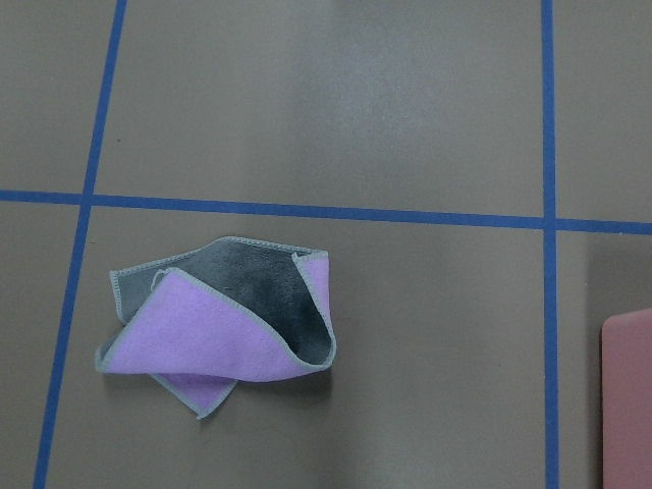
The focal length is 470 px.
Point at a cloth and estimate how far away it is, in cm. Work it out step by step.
Position in the image: (234, 310)
Edges: (96, 363), (328, 292)
Apparent size = √((328 − 96)² + (363 − 292)²) = 243 px
True size ≈ 18.5 cm
Depth = focal length × true size / apparent size = 470 × 18.5 / 243 = 35.8 cm
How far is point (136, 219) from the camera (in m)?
0.415
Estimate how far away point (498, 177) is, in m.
0.403
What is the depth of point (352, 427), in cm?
37.4
